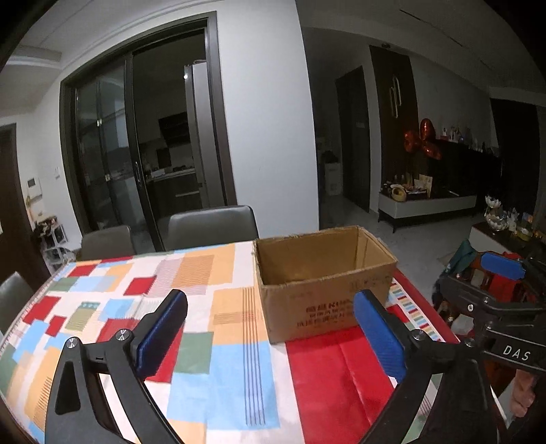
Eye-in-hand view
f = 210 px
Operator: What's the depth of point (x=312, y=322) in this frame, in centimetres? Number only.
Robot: 33.5
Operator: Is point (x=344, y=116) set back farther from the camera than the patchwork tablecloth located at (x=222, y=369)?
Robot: Yes
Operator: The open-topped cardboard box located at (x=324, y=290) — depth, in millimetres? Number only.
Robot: 302
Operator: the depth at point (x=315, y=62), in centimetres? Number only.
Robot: 254.3
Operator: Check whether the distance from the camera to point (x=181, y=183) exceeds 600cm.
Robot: No
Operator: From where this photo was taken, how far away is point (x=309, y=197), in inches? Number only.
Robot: 59.9
